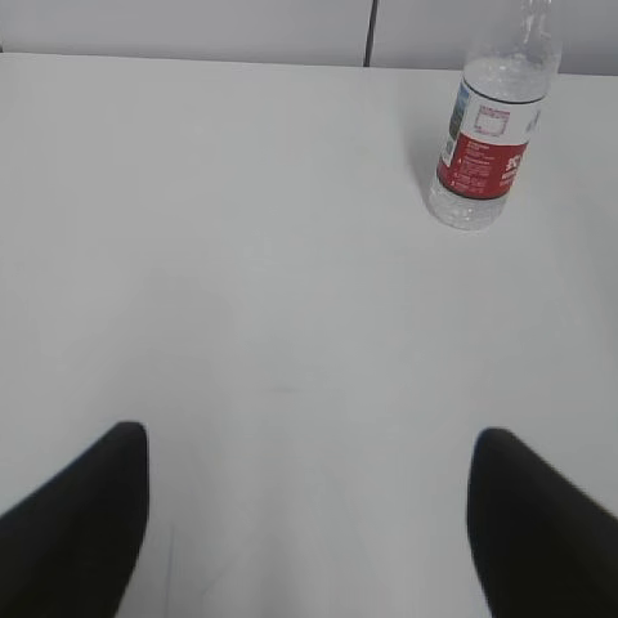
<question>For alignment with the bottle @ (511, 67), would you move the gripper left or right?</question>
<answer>Right</answer>
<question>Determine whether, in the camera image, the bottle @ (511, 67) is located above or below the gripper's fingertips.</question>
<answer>Above</answer>
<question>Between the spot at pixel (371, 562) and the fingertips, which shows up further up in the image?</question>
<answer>The fingertips</answer>
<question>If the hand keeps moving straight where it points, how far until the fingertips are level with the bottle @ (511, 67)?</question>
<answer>About 34.4 centimeters</answer>
